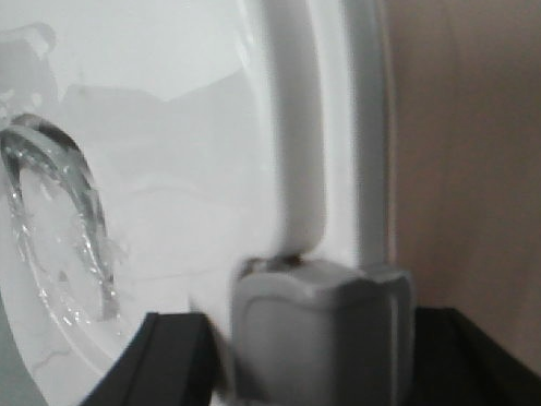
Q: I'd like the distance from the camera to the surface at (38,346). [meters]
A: 0.251 meters
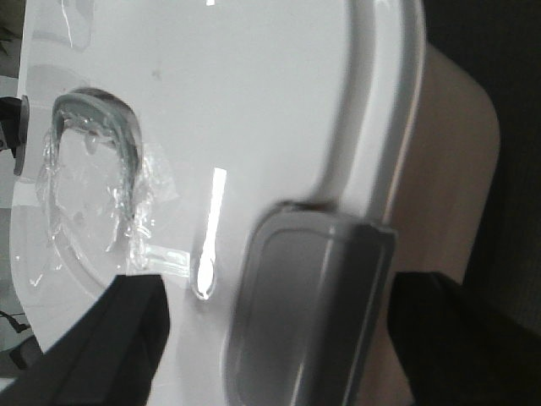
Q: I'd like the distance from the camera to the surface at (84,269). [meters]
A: 0.199 meters
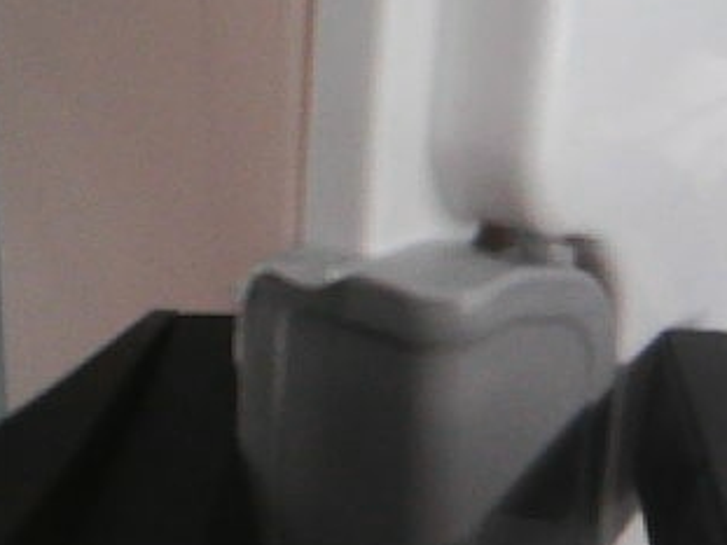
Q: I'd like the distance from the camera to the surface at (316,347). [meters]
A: 0.093 meters
